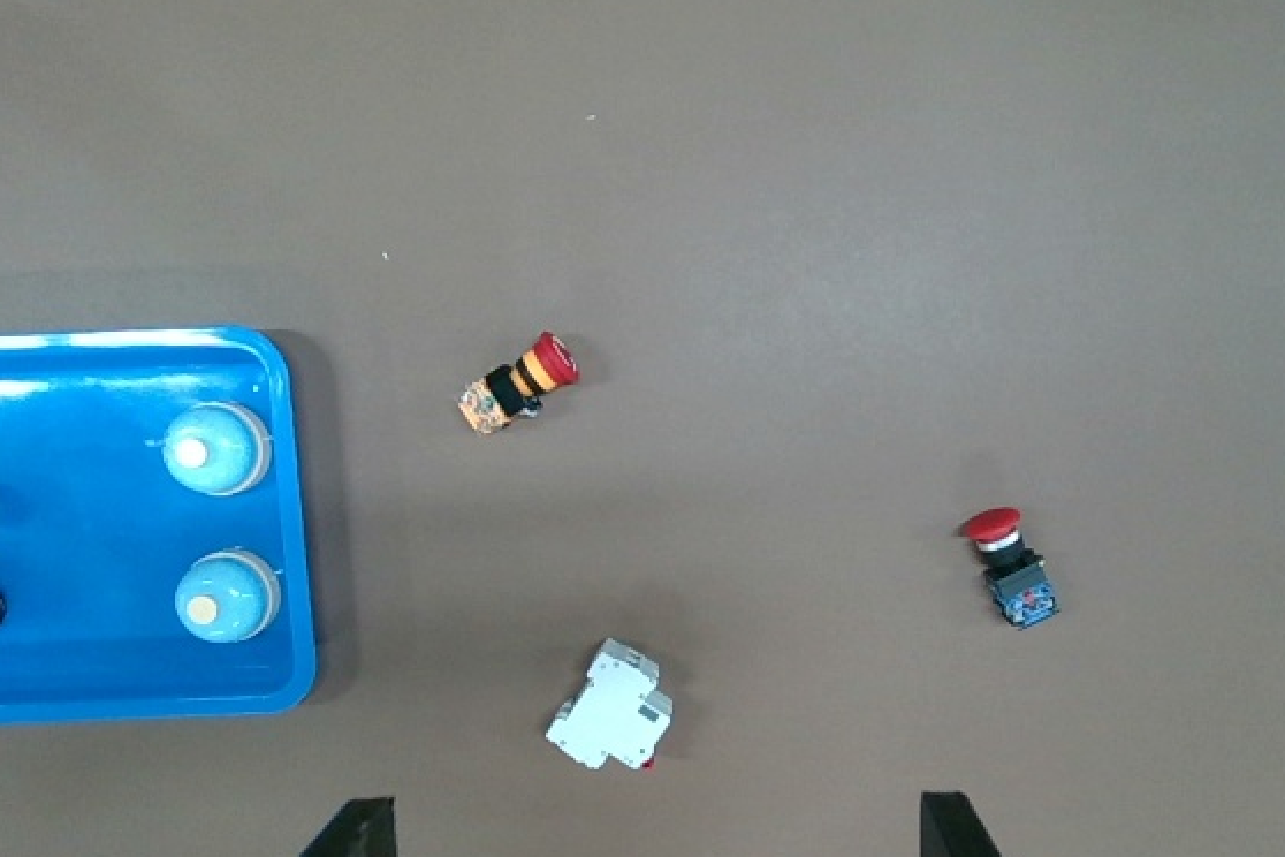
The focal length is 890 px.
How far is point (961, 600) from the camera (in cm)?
63.1
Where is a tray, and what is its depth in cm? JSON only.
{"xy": [113, 689], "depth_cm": 62.3}
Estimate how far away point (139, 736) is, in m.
0.65
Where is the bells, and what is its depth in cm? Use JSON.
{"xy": [213, 452], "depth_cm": 57.7}
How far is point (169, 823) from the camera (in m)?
0.65
